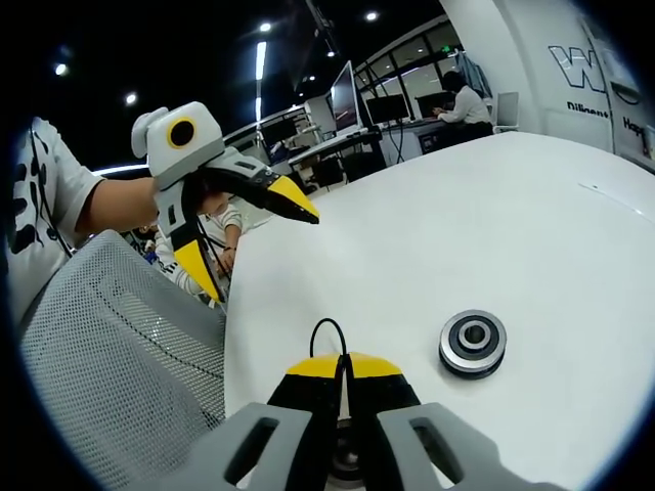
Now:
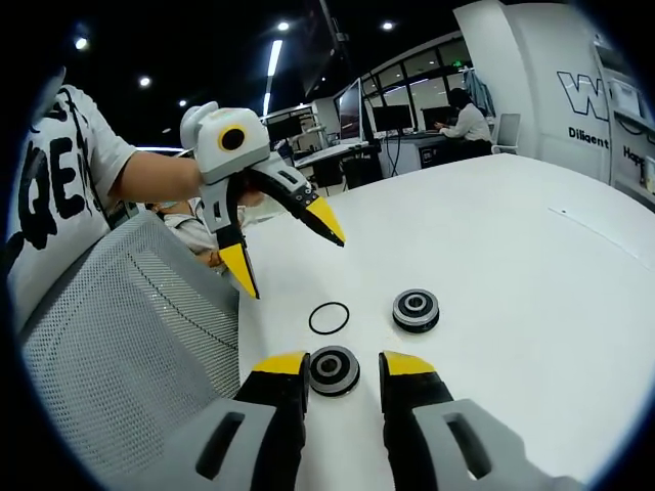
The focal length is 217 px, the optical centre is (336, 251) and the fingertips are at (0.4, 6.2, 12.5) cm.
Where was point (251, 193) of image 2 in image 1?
[213, 197]
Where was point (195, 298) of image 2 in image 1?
[179, 333]
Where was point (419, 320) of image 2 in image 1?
[481, 365]
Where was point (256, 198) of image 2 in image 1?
[220, 202]
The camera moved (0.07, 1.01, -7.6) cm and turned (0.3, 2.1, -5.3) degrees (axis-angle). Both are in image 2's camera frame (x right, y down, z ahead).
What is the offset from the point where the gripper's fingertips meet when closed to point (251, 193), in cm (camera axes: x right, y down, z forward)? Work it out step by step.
In image 1: (213, 197)
Lens distortion: too large to triangulate
Depth ≈ 23.2 cm
Right of the camera ≈ -9.9 cm
Down from the camera ≈ -6.7 cm
Offset = (right, down, depth) - fingertips = (-9.9, -6.7, 23.2) - (0.4, 6.2, 12.5) = (-10.3, -12.9, 10.7) cm
Between the fingers? no
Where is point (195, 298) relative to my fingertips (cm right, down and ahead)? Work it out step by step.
In image 1: (179, 333)
Lens distortion: too large to triangulate
Depth ≈ 22.5 cm
Right of the camera ≈ -17.6 cm
Down from the camera ≈ 5.9 cm
Offset = (right, down, depth) - fingertips = (-17.6, 5.9, 22.5) - (0.4, 6.2, 12.5) = (-18.0, -0.3, 10.0) cm
Between the fingers? no
